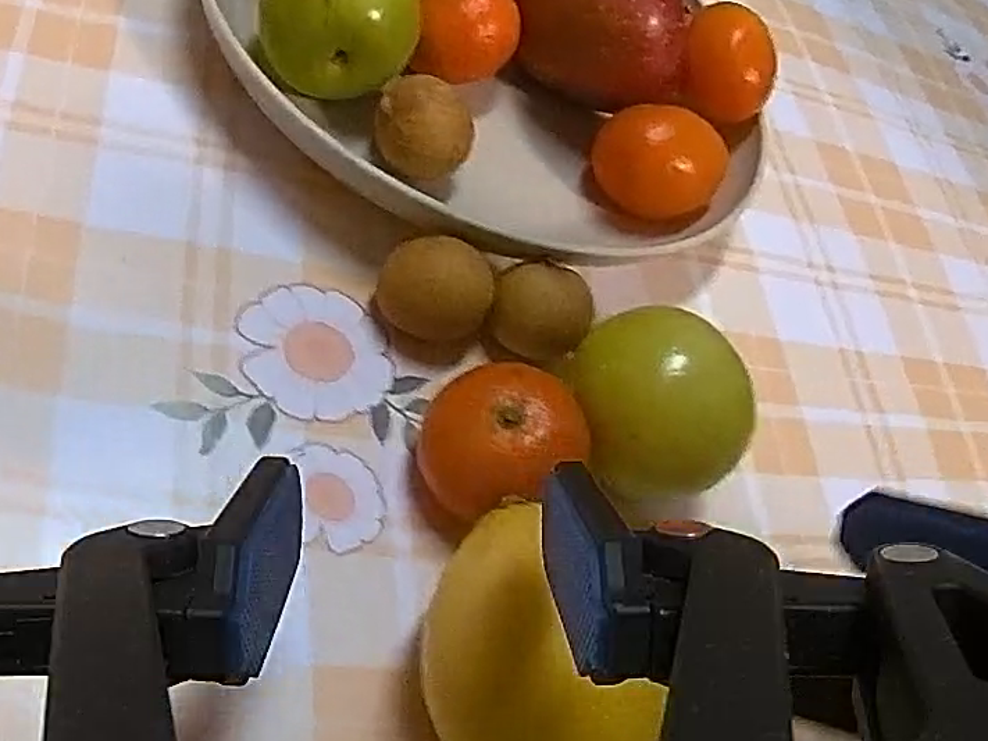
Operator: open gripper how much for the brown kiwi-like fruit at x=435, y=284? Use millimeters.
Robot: 28 mm
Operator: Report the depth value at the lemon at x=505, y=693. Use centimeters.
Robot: 16.2 cm
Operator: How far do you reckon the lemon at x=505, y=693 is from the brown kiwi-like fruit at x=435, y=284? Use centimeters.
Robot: 10.8 cm
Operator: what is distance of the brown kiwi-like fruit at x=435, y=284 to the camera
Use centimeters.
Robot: 24.7 cm
